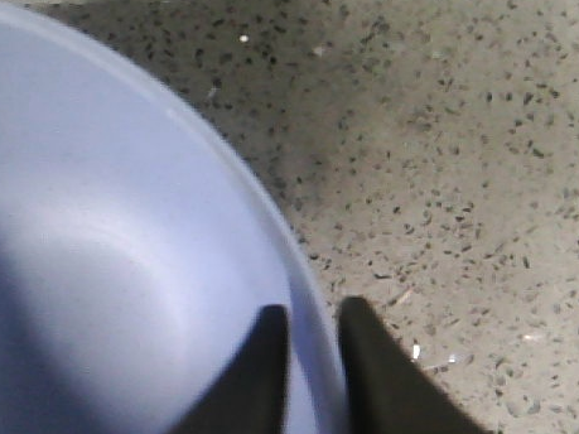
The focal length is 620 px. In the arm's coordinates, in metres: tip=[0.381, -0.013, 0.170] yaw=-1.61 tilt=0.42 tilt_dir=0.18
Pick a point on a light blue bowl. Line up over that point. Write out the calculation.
Light blue bowl: at (100, 250)
Where the gripper would land: (320, 347)
Error right in the picture ≈ -0.059 m
Error up in the picture ≈ 0.017 m
Picture right, in the arm's axes = (cos(yaw), sin(yaw)) = (cos(-1.61), sin(-1.61)) = (-0.039, -0.999)
Picture up, in the arm's axes = (-sin(yaw), cos(yaw)) = (0.999, -0.039)
Move = error right × picture right + error up × picture up = -0.059 × (-0.039, -0.999) + 0.017 × (0.999, -0.039) = (0.019, 0.058) m
Goal = tip + move = (0.381, -0.013) + (0.019, 0.058) = (0.400, 0.045) m
Distance to move = √(0.019² + 0.058²) = 0.061 m
Lined up to begin with (within 0.02 m)? 0.061 ≥ 0.02, so no
